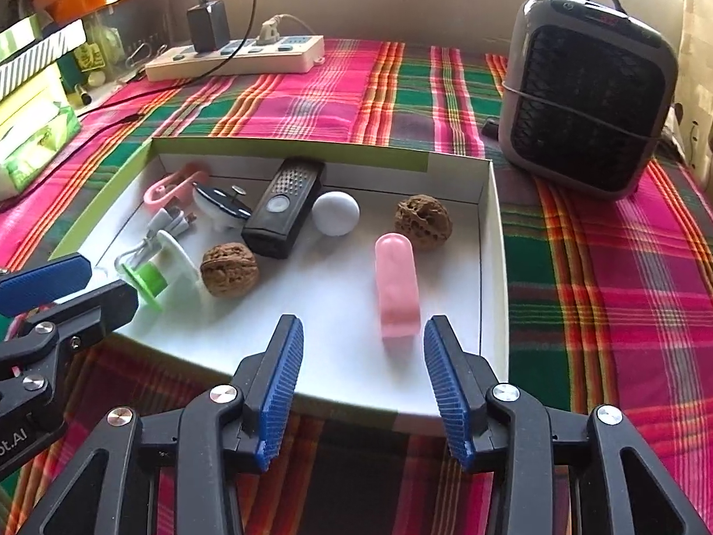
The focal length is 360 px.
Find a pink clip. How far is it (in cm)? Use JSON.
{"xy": [396, 296], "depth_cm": 15.0}
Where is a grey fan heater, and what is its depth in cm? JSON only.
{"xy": [588, 95], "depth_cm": 17.6}
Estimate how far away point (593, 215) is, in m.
0.213
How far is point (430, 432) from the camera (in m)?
0.120
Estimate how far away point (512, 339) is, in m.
0.158
